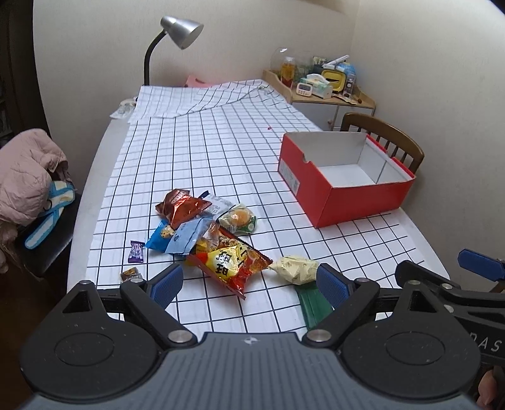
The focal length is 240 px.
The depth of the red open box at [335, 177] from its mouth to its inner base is 0.105 m.
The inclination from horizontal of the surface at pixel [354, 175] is 1°.
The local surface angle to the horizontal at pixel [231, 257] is 10°.
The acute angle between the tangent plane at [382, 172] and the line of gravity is 2°.
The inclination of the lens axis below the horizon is 43°.
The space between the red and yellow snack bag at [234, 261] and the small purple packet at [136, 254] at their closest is 0.104 m.
